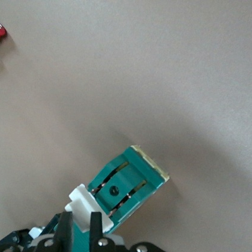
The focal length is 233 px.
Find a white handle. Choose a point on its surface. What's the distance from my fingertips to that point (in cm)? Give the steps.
Where the fingertips would meet: at (80, 229), depth ≈ 16.4 cm
White handle: at (86, 207), depth ≈ 16.3 cm
Ahead = object depth − fingertip depth = 16.3 − 16.4 = -0.1 cm
Right of the fingertips ≈ 0.4 cm
Down from the fingertips ≈ -1.5 cm
Total distance = √(ahead² + right² + down²) = √((-0.1)² + 0.4² + (-1.5)²) = 1.6 cm
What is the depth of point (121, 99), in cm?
23.4
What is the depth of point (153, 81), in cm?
22.0
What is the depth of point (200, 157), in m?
0.20
